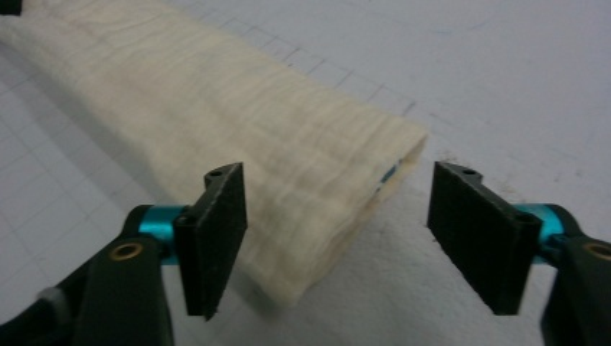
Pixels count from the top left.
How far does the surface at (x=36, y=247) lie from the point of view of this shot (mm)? Roughly 128 mm.
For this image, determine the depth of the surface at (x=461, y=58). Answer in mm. Roughly 178 mm.
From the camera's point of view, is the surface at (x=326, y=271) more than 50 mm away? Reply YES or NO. YES.
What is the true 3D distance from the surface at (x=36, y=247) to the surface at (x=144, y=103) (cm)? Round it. Roughly 8 cm.
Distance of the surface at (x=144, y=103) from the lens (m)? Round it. Roughly 0.16 m.
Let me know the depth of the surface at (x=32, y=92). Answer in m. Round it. Roughly 0.18 m.
